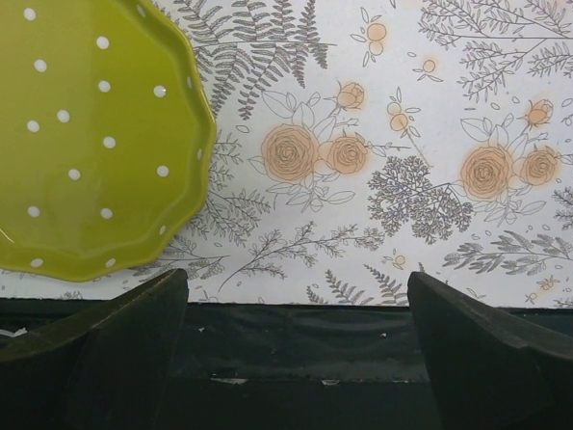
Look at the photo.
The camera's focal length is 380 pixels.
Question: Give me the fingertip distance to the dotted lime plate at (108, 129).
Answer: 7.0 in

